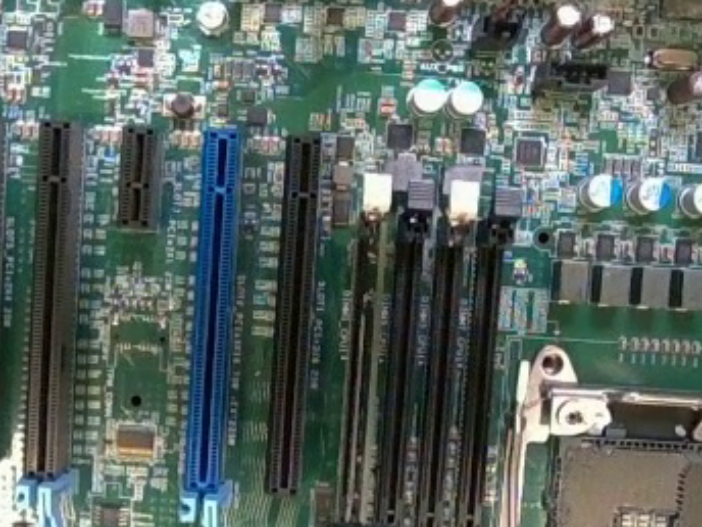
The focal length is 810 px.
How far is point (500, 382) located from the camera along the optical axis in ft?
0.69

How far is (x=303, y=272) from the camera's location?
7.97 inches

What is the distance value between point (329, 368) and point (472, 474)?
1.81 inches

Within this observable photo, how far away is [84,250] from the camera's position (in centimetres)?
20.3

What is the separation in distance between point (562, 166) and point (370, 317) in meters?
0.06

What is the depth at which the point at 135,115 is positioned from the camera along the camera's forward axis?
204 millimetres

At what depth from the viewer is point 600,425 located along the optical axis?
20.8cm

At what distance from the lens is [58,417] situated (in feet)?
0.64

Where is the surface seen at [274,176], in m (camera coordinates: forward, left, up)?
(0.206, 0.020, 0.022)

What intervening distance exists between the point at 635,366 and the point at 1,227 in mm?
167

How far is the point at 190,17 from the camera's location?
0.20 metres

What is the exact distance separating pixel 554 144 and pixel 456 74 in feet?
0.10

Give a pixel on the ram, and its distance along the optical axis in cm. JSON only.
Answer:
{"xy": [415, 372], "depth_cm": 20.6}

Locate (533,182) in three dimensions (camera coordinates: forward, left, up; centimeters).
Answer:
(21.0, -4.6, 2.0)

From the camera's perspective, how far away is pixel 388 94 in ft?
0.68
